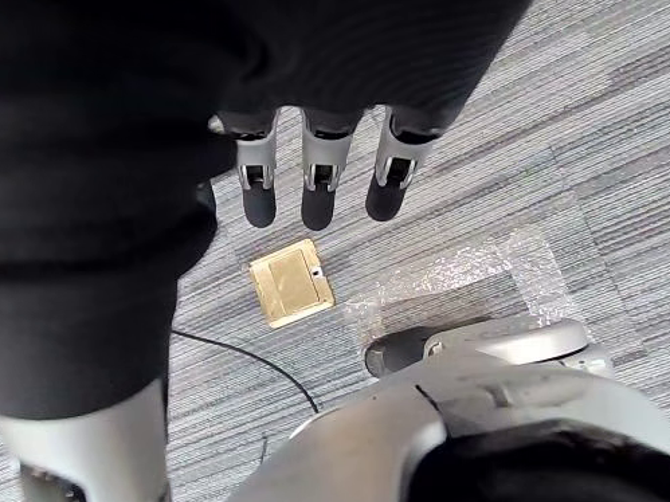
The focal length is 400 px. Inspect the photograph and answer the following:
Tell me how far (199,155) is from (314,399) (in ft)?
1.972

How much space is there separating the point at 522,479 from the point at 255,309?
0.577m

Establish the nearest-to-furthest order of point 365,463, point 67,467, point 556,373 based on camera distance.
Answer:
point 67,467 < point 365,463 < point 556,373

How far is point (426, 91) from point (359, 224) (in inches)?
20.93

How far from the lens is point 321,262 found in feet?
2.045

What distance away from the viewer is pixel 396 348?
575 millimetres

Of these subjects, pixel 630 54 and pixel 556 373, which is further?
pixel 630 54

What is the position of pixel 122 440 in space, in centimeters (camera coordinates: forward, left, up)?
(6.3, 3.5, -3.1)

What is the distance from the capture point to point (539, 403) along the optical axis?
0.109 meters

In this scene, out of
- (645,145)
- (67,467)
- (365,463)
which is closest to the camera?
(67,467)

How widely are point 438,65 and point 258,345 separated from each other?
1.960ft

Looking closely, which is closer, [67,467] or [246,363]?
[67,467]

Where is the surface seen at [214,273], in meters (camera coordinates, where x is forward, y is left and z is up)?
(0.652, 0.198, -0.036)

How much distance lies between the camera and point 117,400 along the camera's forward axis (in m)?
0.061

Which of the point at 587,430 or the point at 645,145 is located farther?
the point at 645,145

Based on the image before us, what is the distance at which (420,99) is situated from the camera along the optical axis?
0.290ft

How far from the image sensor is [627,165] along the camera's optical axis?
1.894ft

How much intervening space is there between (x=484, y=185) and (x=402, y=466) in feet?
1.904

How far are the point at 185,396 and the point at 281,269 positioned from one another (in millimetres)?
270

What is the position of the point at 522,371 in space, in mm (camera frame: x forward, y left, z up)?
(137, -62, -40)

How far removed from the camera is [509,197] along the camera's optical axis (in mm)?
603

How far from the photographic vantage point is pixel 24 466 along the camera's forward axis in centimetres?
6.2

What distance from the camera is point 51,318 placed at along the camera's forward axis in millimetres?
51
